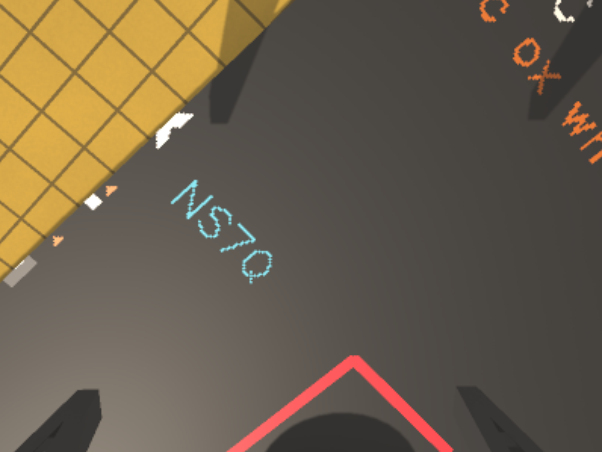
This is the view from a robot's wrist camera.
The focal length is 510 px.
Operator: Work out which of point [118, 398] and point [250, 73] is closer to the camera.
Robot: Point [250, 73].
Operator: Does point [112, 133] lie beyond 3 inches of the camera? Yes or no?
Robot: Yes.
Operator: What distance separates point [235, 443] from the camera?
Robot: 6.1 inches.
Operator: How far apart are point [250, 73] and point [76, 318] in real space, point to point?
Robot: 3.2 inches.
